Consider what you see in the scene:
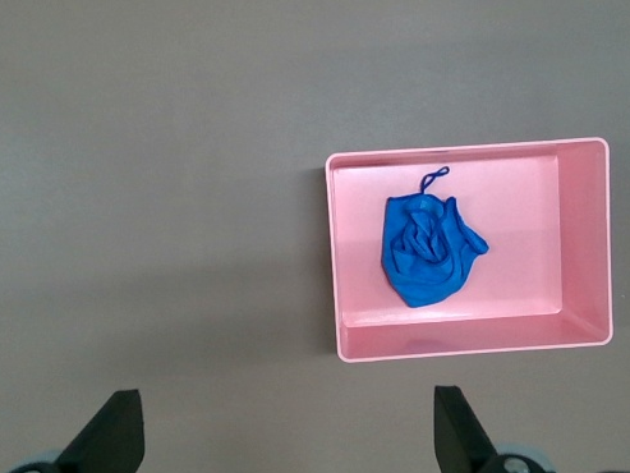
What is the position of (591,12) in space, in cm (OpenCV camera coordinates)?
(35.9, -29.2, 62.2)

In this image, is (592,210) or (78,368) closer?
(592,210)

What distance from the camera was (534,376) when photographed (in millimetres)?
680

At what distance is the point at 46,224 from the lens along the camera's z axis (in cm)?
66.4

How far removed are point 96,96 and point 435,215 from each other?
0.468 meters

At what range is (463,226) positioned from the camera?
638mm

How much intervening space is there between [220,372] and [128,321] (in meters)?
0.143

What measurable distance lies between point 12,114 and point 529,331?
2.391 feet

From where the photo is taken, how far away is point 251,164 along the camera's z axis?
65.1 cm

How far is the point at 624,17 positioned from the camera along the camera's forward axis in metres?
0.622

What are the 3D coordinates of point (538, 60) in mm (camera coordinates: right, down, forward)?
(292, -230, 630)

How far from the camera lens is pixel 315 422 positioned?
2.270 feet

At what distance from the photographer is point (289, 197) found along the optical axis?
65.6cm

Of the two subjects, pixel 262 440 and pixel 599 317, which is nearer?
pixel 599 317

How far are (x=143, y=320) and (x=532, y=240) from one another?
535mm

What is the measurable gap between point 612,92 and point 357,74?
33.8 cm

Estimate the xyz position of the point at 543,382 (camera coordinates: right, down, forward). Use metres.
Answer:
(0.315, 0.201, 0.681)

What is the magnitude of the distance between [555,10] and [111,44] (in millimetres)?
579

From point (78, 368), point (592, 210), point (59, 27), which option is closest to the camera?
point (592, 210)

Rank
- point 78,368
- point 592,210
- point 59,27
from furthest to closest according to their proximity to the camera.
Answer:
point 78,368 > point 59,27 > point 592,210

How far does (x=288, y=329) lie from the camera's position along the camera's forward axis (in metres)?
0.677

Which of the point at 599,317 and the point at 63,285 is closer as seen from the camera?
the point at 599,317

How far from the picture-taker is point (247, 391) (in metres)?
0.688
